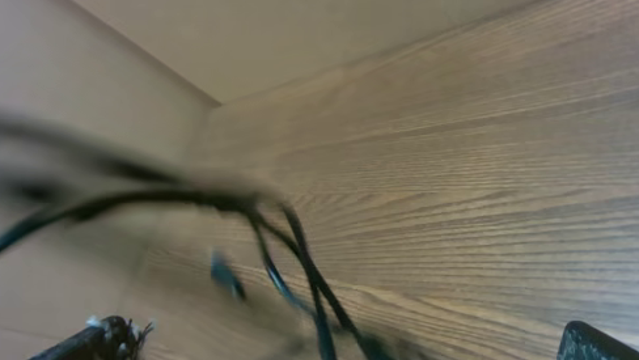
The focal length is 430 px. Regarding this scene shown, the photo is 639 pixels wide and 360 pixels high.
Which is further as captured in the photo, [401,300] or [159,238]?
[159,238]

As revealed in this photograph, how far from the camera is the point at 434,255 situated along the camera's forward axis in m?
0.443

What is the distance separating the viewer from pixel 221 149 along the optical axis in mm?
965

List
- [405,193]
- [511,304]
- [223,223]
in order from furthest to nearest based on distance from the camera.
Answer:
[223,223] > [405,193] > [511,304]

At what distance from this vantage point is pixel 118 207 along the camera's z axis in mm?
992

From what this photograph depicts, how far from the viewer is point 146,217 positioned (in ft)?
3.353

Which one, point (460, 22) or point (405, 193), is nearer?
point (405, 193)

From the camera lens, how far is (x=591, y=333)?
0.267 ft

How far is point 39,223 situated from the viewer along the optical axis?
0.903 meters

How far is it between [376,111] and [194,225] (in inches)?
18.55

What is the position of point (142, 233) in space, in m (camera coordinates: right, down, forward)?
(-0.407, 0.124, 1.014)

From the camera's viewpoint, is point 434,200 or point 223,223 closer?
point 434,200

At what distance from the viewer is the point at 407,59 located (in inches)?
24.88

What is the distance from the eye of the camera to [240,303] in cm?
65.3

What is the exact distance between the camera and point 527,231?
0.382 meters

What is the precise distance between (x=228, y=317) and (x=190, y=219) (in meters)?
0.316

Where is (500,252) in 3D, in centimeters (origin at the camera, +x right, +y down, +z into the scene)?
(17.3, 6.9, 39.1)

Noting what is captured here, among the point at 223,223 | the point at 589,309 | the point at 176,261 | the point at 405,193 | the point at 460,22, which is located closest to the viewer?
the point at 589,309

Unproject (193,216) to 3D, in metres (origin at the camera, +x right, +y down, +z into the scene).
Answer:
(-0.262, 0.077, 0.912)

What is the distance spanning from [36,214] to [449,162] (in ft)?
2.748

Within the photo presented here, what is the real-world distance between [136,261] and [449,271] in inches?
31.51

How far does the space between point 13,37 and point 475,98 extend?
36.37 inches

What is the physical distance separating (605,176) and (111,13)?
923 millimetres
